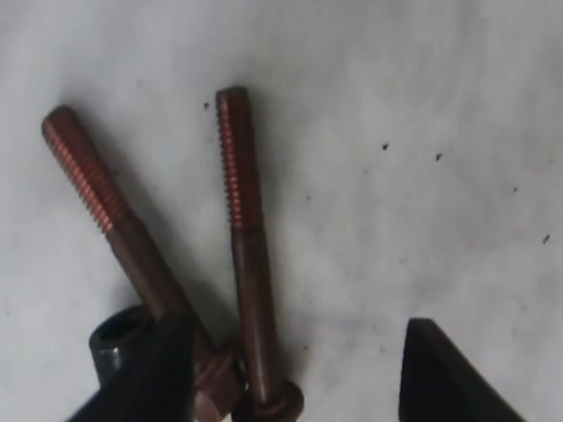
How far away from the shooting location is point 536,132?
14.0cm

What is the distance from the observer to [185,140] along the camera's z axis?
14.5cm

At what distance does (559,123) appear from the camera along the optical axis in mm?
139

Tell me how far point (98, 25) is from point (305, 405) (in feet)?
0.401

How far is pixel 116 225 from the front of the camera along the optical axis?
14.0 centimetres

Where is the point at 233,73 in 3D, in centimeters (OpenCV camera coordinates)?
(-1.2, -3.4, 13.7)

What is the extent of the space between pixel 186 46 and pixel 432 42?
6.0 centimetres

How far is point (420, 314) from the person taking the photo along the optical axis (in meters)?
0.160

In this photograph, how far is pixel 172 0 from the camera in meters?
0.132

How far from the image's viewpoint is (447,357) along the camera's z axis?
0.329 feet

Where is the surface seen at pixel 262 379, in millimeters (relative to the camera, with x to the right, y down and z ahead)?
(-5, 44, 149)

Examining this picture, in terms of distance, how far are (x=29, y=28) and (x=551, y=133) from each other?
132 millimetres

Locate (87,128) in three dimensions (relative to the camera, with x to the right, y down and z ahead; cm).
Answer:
(-5.0, -2.1, 14.4)

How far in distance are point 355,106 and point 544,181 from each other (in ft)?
0.176

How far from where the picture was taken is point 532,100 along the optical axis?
13.7cm

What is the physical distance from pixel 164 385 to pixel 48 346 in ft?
0.304

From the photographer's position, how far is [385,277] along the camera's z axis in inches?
6.17

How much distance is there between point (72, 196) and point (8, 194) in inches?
0.68
